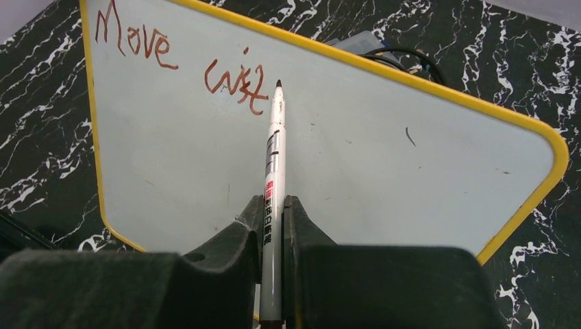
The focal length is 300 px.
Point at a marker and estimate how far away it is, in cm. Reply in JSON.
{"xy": [275, 164], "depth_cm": 14.9}
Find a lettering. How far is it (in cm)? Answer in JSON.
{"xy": [255, 95], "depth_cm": 20.9}
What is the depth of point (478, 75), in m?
0.48
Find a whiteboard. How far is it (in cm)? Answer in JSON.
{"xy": [422, 167], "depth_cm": 18.8}
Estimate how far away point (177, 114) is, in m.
0.24
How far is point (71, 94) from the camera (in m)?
0.46
